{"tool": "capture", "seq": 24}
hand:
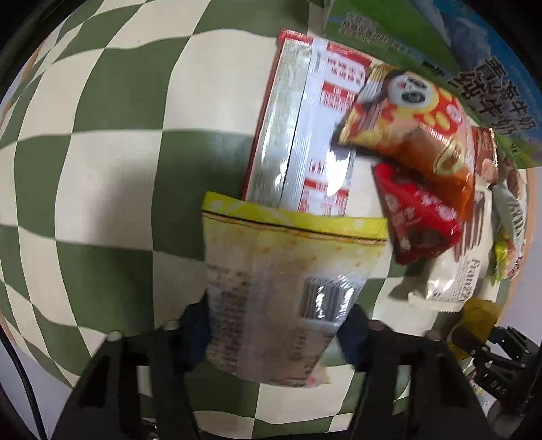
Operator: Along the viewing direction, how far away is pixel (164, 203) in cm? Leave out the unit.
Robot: 9.8
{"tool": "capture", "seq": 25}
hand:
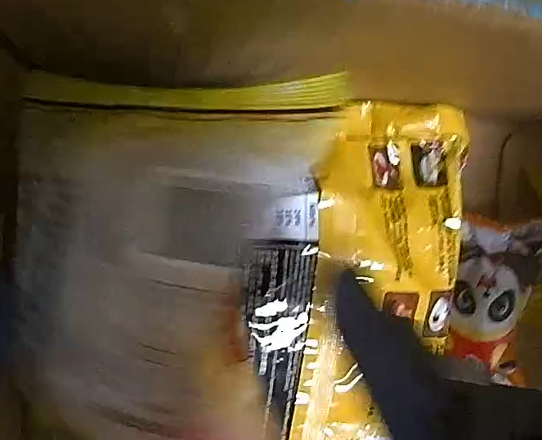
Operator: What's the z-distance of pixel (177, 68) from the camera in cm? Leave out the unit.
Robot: 13.1
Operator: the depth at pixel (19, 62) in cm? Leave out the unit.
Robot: 12.6
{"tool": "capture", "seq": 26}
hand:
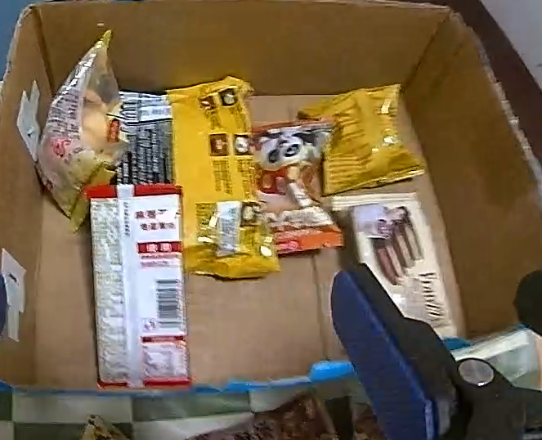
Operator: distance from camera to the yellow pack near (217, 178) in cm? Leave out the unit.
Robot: 33.4
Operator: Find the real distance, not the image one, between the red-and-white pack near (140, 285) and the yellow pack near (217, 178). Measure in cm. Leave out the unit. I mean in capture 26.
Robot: 8.8
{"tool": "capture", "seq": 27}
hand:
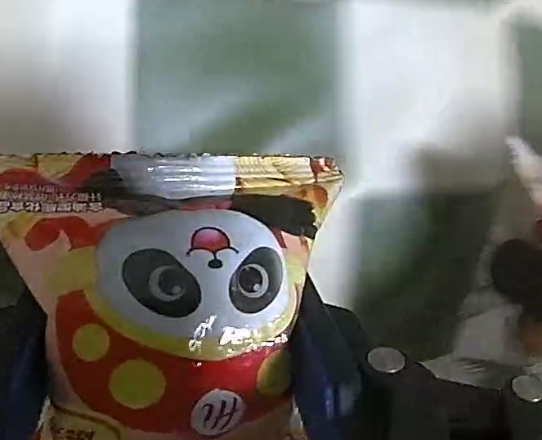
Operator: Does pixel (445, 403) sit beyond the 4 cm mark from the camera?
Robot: yep
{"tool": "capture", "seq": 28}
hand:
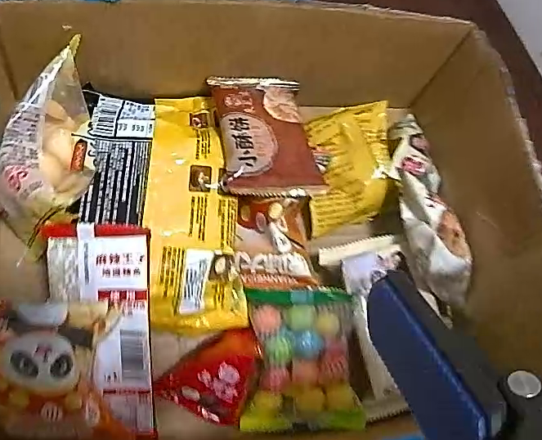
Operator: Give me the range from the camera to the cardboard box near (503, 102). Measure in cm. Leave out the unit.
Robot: 30.2
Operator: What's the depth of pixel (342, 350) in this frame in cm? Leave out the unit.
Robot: 29.2
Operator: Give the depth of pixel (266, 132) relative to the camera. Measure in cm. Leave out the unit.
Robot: 31.2
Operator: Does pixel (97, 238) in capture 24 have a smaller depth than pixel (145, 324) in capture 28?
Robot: yep
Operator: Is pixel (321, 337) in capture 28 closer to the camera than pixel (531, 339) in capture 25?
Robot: nope
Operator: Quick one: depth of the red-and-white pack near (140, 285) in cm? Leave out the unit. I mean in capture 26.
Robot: 30.1
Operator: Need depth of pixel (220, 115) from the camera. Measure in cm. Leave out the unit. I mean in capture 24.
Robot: 9.3
